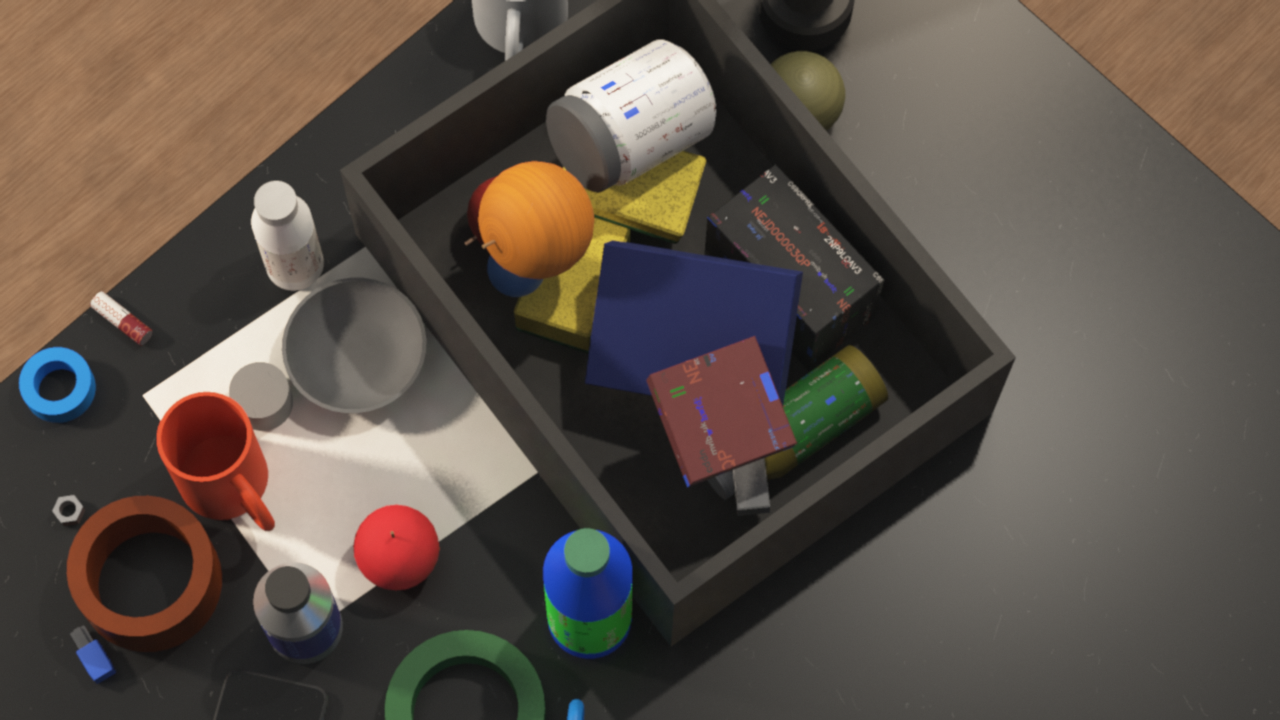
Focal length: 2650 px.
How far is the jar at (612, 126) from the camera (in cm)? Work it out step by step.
True size ≈ 12.3 cm
Endpoints: (558, 158), (704, 74)
Apparent size = √((704 - 558)² + (158 - 74)²) = 168 px
Depth = focal length · true size / apparent size = 2650 · 12.3 / 168 = 194.0 cm
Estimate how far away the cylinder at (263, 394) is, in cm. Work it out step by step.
True size ≈ 5.1 cm
Endpoints: (243, 366), (283, 422)
Apparent size = √((283 - 243)² + (422 - 366)²) = 69 px
Depth = focal length · true size / apparent size = 2650 · 5.1 / 69 = 195.9 cm
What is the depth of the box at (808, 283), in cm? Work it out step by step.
True size ≈ 13.5 cm
Endpoints: (733, 198), (853, 333)
Apparent size = √((853 - 733)² + (333 - 198)²) = 181 px
Depth = focal length · true size / apparent size = 2650 · 13.5 / 181 = 197.7 cm
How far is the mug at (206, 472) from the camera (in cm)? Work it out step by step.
True size ≈ 6.3 cm
Endpoints: (176, 485), (260, 450)
Apparent size = √((260 - 176)² + (485 - 450)²) = 91 px
Depth = focal length · true size / apparent size = 2650 · 6.3 / 91 = 183.5 cm
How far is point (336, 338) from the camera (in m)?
1.980
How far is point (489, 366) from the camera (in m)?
1.856
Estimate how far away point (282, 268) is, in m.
1.956
